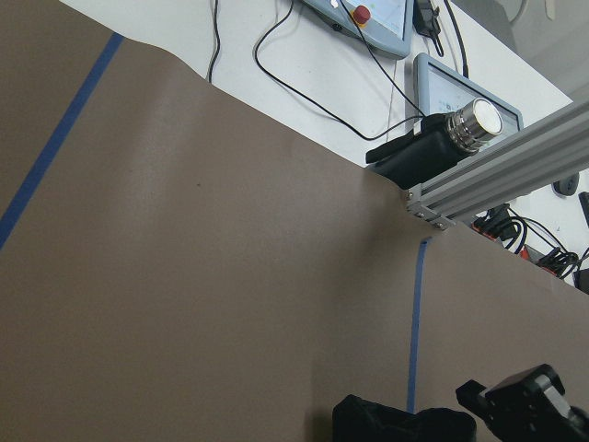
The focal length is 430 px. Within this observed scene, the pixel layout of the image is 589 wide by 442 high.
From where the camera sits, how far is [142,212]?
36.8 cm

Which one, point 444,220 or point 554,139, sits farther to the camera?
point 444,220

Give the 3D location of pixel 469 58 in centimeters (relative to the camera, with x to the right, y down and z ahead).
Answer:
(39.4, -37.2, 96.4)

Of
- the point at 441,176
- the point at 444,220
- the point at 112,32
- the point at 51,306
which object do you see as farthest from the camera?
the point at 444,220

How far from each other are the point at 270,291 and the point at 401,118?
49.8 centimetres

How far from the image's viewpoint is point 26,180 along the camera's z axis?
1.083ft

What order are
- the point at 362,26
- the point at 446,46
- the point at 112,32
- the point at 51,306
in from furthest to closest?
the point at 446,46, the point at 362,26, the point at 112,32, the point at 51,306

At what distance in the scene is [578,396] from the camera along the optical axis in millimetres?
591

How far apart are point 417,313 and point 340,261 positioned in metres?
0.12

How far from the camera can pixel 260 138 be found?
0.46m

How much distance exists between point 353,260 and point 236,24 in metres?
0.41

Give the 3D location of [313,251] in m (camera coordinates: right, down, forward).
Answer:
(0.019, 0.029, 0.445)

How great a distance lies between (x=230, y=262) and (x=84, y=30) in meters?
0.26

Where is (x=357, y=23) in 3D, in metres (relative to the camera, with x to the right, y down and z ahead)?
(0.109, -0.349, 0.746)

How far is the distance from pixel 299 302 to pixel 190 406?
13.5 centimetres

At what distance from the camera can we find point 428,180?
21.04 inches

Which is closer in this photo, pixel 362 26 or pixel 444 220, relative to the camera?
pixel 444 220

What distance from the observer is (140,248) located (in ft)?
1.17

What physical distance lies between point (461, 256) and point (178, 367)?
388 millimetres

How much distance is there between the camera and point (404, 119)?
0.78 metres

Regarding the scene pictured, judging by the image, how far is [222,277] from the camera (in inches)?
15.16

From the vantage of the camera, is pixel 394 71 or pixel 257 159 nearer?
pixel 257 159

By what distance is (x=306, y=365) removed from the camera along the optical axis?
397mm
